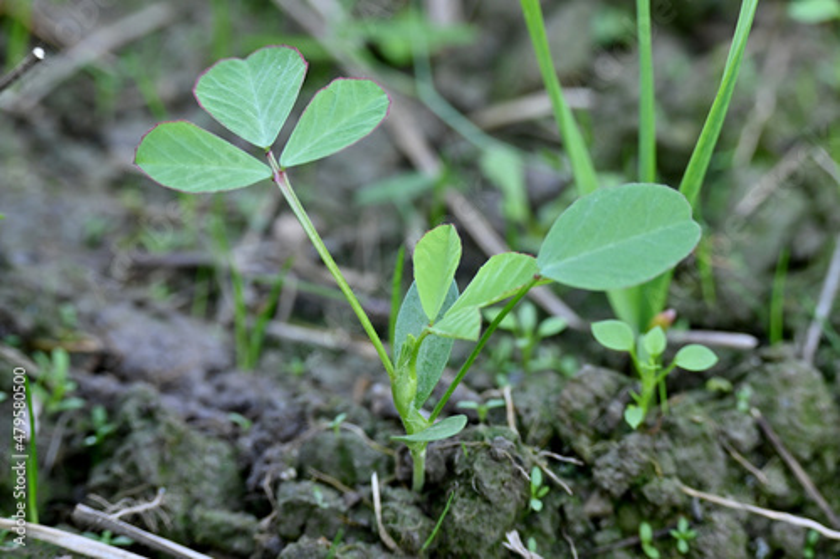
In reality, the heart-shaped leaflet at 252,93 is 14 mm wide.
Out of the blade of grass at 397,292 and the heart-shaped leaflet at 252,93, closest to the camera is the heart-shaped leaflet.
From the image, the width of the green leaf at 619,237 is estimated at 11 mm.
From one end to the other, the thin stem at 328,261 is roughly 31 mm.
Looking through the camera, the green leaf at 619,237 is about 114 mm away.
A ruler laid along the green leaf at 619,237 would read about 18 mm.
